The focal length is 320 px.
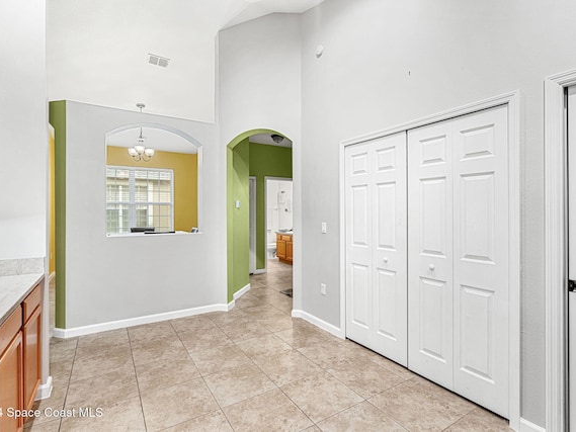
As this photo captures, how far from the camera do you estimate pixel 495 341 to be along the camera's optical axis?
208 centimetres

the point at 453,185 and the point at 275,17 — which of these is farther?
the point at 275,17

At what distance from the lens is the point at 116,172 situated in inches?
320

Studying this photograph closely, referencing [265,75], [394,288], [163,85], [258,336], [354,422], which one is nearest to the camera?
[354,422]

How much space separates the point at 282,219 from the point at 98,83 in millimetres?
6973

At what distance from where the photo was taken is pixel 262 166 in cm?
697

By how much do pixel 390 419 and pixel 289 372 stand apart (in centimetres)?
91

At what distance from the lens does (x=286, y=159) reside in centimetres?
730

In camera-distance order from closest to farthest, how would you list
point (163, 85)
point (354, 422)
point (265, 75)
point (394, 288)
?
point (354, 422), point (394, 288), point (265, 75), point (163, 85)

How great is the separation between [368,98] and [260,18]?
2.18 m

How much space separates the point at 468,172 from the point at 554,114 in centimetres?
57

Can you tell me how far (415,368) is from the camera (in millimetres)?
2635

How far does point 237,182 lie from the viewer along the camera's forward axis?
5.02 meters

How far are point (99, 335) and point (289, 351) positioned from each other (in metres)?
2.17

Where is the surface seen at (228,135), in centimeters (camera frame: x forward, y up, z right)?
(429, 110, -81)

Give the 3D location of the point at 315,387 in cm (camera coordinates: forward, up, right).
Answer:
(246, -134, 21)

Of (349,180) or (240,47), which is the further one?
(240,47)

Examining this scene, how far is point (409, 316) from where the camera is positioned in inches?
106

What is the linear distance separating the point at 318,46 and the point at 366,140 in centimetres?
147

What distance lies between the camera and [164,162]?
8596 mm

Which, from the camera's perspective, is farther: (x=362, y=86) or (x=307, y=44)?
(x=307, y=44)

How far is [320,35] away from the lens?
369 cm

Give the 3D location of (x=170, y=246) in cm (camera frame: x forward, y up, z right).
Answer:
(408, -39, -151)
